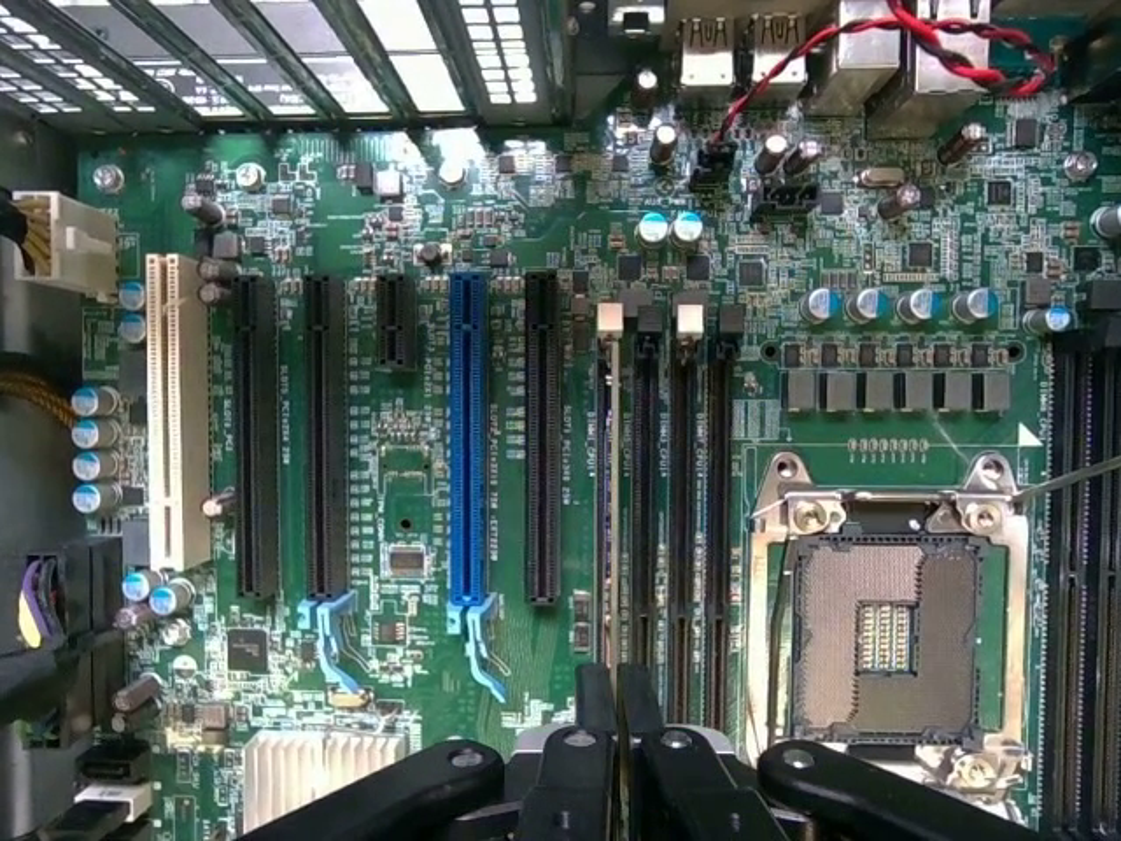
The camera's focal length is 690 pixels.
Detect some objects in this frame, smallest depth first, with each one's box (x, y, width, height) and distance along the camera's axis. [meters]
- cylindrical capacitor: [935, 123, 51, 43]; 0.175 m
- cylindrical capacitor: [783, 138, 38, 39]; 0.177 m
- cylindrical capacitor: [753, 135, 37, 40]; 0.178 m
- cylindrical capacitor: [878, 184, 43, 37]; 0.178 m
- cylindrical capacitor: [1023, 305, 51, 31]; 0.179 m
- cylindrical capacitor: [949, 289, 48, 35]; 0.181 m
- cylindrical capacitor: [897, 289, 42, 35]; 0.182 m
- cylindrical capacitor: [669, 210, 35, 42]; 0.183 m
- cylindrical capacitor: [799, 287, 40, 37]; 0.183 m
- cylindrical capacitor: [636, 212, 33, 37]; 0.184 m
- white expansion slot: [145, 254, 65, 317]; 0.184 m
- black memory slot: [231, 277, 49, 322]; 0.189 m
- black expansion slot: [524, 272, 38, 334]; 0.190 m
- cylindrical capacitor: [180, 193, 46, 33]; 0.190 m
- black memory slot: [303, 277, 47, 322]; 0.190 m
- cylindrical capacitor: [72, 419, 49, 30]; 0.191 m
- cylindrical capacitor: [72, 450, 51, 32]; 0.192 m
- cylindrical capacitor: [72, 482, 51, 33]; 0.192 m
- cylindrical capacitor: [149, 578, 45, 39]; 0.193 m
- cylindrical capacitor: [112, 673, 51, 40]; 0.199 m

